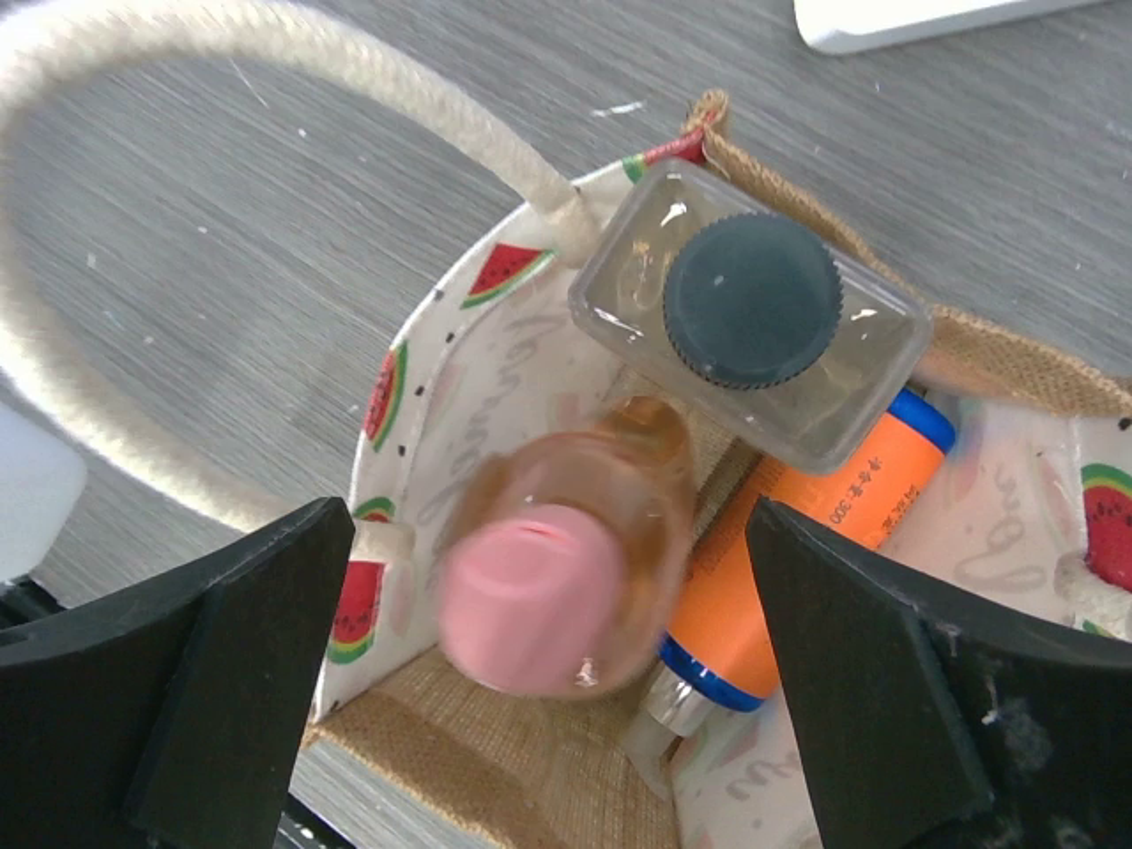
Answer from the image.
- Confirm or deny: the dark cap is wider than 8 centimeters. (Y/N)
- N.
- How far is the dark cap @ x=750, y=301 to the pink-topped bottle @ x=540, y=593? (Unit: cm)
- 6.8 centimeters.
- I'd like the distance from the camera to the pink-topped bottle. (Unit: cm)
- 12.0 centimeters.
